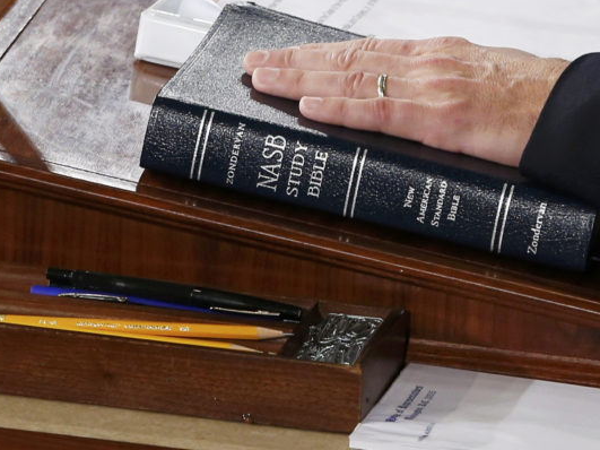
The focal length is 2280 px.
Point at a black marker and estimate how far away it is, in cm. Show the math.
Location: (177, 294)
Edges: (48, 273), (302, 312)
Size in the image = √((302 − 48)² + (312 − 273)²) = 257 px
Real size ≈ 12.8 cm
Depth = focal length × real size / size in the image = 2280 × 12.8 / 257 = 113.6 cm
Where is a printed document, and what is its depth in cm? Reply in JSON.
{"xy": [415, 0], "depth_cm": 132.1}
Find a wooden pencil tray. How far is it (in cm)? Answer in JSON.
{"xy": [118, 361], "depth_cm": 111.2}
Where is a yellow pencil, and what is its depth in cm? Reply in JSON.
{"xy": [141, 329], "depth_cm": 111.7}
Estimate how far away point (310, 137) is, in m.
1.137
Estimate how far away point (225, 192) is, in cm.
115.7
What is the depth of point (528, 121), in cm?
115.3
